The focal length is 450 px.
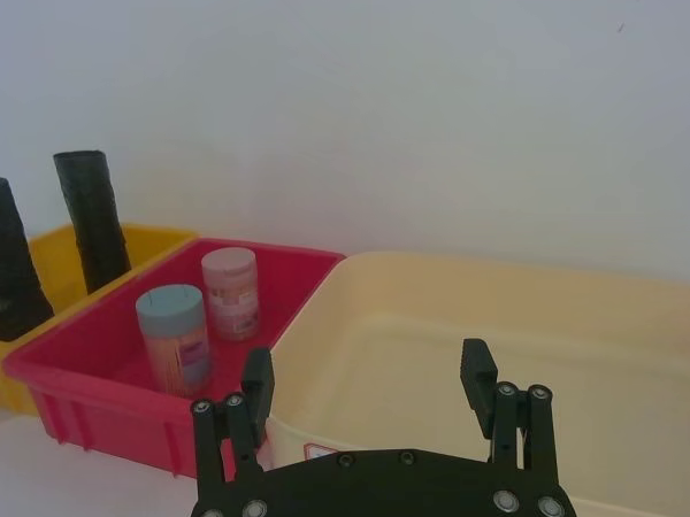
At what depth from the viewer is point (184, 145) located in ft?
1.755

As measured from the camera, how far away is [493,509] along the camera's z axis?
10.0cm

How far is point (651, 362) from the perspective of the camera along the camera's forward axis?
14.93 inches

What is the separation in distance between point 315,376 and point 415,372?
0.088 metres

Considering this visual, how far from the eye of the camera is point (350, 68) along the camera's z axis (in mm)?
437

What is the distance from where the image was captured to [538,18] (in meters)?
0.360

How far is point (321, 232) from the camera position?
52.1 centimetres

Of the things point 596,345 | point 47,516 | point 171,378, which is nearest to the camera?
point 47,516

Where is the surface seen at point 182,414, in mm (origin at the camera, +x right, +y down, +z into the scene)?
(-92, 88, 255)

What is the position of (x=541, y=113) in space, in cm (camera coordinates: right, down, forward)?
(17.1, -12.7, 39.1)

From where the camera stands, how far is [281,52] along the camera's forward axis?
1.489 ft

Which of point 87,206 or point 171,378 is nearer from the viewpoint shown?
point 171,378

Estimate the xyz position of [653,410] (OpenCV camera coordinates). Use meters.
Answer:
(0.234, 0.116, 0.335)

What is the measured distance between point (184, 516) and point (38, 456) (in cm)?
12.6

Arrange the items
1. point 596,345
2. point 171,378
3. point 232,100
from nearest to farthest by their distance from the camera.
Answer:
point 171,378 → point 596,345 → point 232,100

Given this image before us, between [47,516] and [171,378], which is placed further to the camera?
[171,378]

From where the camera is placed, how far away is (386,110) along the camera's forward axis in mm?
442

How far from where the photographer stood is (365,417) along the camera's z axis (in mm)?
347

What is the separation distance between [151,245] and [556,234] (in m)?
0.440

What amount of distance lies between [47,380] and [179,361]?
0.087m

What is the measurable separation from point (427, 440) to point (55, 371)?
25.6 centimetres

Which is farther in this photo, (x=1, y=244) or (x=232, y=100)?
(x=232, y=100)

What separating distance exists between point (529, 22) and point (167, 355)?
15.40 inches
